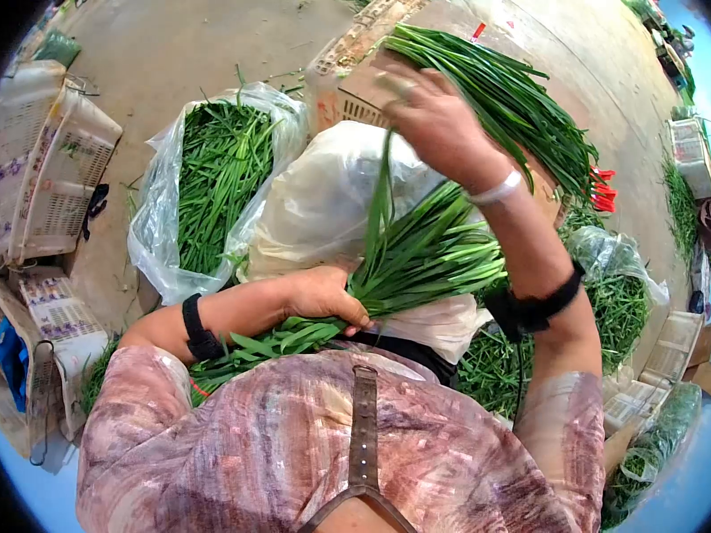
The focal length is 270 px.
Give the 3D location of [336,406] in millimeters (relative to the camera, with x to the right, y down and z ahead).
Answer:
(-16, 110, 195)

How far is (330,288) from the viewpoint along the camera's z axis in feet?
0.905

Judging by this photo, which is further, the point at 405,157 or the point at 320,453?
the point at 405,157

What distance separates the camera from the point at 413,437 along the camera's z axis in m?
0.177

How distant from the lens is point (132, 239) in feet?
1.394

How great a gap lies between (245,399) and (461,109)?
31.0 cm

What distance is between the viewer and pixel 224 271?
465 mm

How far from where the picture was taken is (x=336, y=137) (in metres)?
0.331

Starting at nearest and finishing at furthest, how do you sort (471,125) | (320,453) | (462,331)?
(320,453)
(471,125)
(462,331)

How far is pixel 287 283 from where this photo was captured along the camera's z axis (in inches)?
10.92

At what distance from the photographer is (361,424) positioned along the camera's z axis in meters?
0.180

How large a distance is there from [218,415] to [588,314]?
32.2 centimetres

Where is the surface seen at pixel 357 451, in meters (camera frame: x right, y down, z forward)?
(-0.001, 0.129, 0.158)

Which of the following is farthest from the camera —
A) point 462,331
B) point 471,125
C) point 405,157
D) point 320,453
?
point 462,331

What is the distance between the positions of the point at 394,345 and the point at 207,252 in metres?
0.484

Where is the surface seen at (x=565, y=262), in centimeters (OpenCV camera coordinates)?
(19.4, -0.5, 19.7)

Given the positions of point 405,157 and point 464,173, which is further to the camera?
point 405,157

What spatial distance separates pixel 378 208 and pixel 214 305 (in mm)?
202

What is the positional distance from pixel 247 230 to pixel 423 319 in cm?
37.1

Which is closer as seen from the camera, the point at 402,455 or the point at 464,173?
the point at 402,455

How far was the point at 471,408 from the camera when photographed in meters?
0.208

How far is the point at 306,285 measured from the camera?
0.275 m

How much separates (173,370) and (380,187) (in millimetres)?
277
